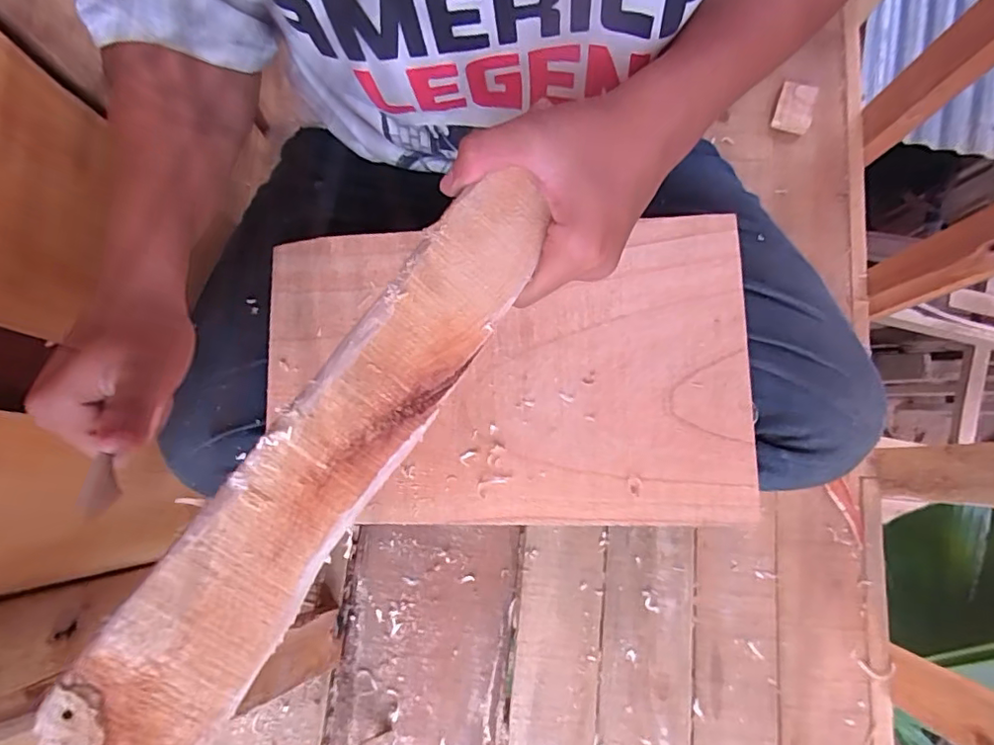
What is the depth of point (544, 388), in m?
0.379
